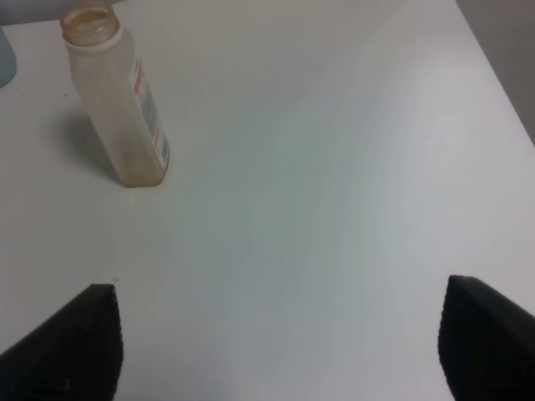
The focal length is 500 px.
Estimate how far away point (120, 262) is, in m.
0.37
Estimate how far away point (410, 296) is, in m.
0.34
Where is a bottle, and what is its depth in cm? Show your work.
Pixel: (118, 101)
Edges: (83, 106), (148, 84)
Size in pixels = sqrt((148 - 83)**2 + (106 - 84)**2) = 69 px
Physical size ~ 4.8 cm
Depth = focal length * physical size / size in pixels = 500 * 4.8 / 69 = 34.8 cm
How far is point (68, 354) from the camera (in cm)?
9.0
